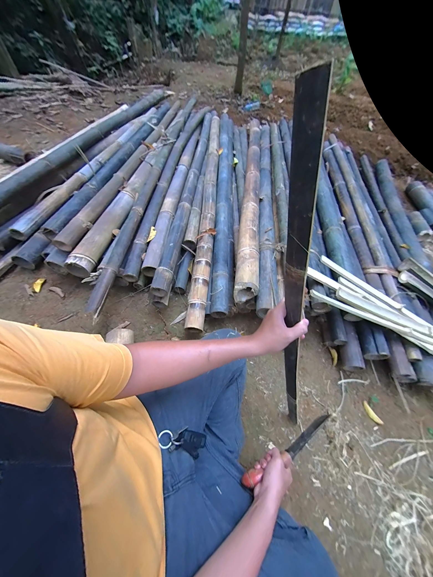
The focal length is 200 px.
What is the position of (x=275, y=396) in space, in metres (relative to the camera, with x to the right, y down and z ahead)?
(0.231, 0.421, 0.777)

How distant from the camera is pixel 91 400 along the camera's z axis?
28.2cm

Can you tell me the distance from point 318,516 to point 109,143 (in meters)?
2.396

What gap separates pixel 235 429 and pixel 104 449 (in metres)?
0.468

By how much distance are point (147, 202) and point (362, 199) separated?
1453 millimetres

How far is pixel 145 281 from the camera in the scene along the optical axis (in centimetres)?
94.2

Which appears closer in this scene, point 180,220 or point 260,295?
point 260,295

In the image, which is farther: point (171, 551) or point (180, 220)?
point (180, 220)

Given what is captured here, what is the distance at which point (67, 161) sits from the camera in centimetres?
125.9

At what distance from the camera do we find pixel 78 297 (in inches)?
35.60

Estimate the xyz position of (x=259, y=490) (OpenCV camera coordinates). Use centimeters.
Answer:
(9.6, 44.7, 44.0)

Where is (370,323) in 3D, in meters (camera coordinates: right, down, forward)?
(0.660, 0.150, 0.854)

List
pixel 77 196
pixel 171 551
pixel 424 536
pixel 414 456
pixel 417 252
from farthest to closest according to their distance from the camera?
pixel 417 252
pixel 77 196
pixel 414 456
pixel 424 536
pixel 171 551

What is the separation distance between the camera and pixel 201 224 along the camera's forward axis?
1.077 m

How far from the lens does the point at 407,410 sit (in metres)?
0.818

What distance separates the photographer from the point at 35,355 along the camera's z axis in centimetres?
21.1

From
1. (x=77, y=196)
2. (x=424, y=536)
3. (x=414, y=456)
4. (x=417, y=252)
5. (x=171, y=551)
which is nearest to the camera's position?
(x=171, y=551)

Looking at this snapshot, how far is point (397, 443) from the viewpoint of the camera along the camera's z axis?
0.773 meters

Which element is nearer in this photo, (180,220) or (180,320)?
(180,320)

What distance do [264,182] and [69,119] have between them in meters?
2.135

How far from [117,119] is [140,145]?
27.15 inches

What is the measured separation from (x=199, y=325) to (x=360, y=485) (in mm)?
760

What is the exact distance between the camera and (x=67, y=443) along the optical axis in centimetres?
19.6
